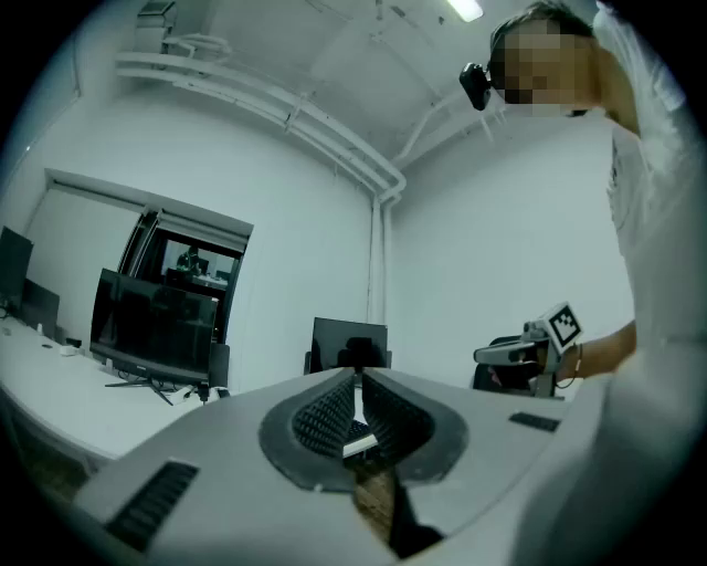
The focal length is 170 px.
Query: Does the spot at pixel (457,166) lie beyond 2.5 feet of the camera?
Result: yes
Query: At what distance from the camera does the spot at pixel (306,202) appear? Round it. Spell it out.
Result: four feet
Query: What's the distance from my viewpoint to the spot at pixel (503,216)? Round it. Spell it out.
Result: three feet
